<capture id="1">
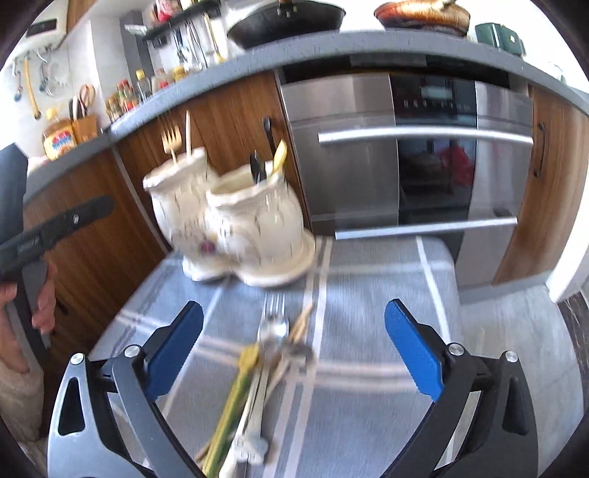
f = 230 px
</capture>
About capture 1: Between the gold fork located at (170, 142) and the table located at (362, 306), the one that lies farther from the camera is the gold fork.
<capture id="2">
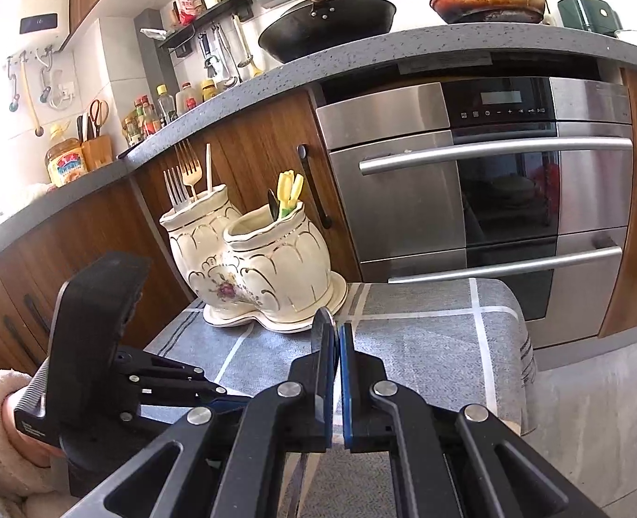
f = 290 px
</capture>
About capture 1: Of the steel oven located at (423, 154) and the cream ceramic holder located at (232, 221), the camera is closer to the cream ceramic holder.
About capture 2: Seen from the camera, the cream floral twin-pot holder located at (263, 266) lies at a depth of 237 mm.
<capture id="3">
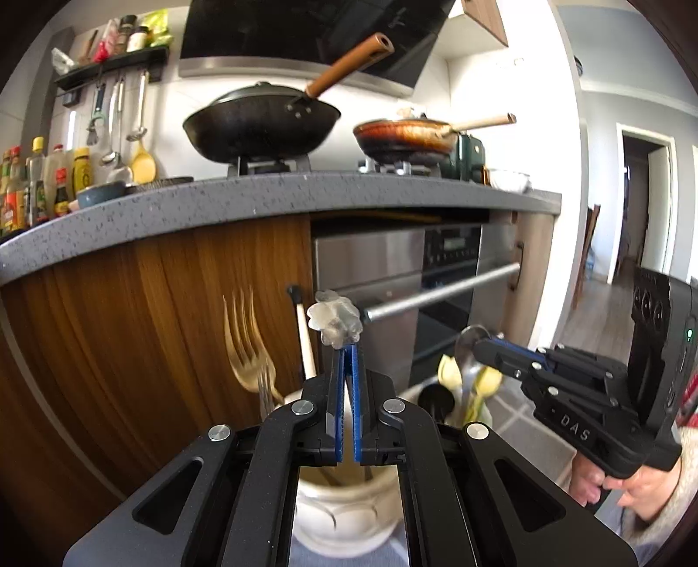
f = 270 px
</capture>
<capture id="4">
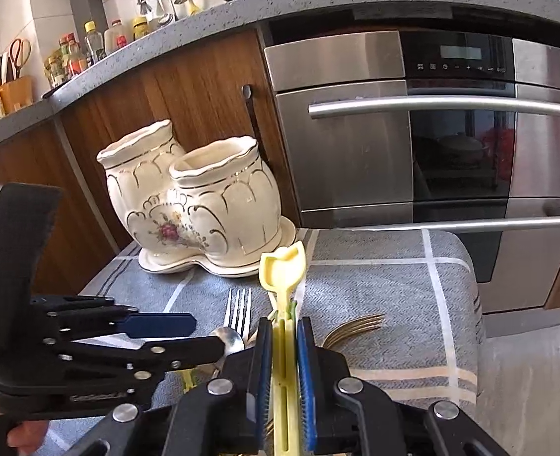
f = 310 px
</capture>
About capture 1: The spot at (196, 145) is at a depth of 431 mm.
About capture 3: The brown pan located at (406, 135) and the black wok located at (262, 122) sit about 376 mm from each other.
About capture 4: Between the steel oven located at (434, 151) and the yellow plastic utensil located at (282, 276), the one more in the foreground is the yellow plastic utensil.
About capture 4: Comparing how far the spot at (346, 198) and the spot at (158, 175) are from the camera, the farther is the spot at (346, 198).
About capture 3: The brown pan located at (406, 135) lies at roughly 596 mm from the camera.
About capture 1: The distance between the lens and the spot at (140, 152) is 451 mm.
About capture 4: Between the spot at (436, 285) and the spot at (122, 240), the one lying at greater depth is the spot at (122, 240).
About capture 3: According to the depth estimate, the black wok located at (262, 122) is 388 mm from the camera.
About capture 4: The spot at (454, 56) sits 348 mm from the camera.
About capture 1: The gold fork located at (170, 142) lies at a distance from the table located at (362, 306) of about 307 mm.
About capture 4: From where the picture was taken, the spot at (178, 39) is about 383 mm away.
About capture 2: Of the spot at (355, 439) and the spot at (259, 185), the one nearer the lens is the spot at (355, 439).
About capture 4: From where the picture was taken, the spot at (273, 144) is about 487 mm away.
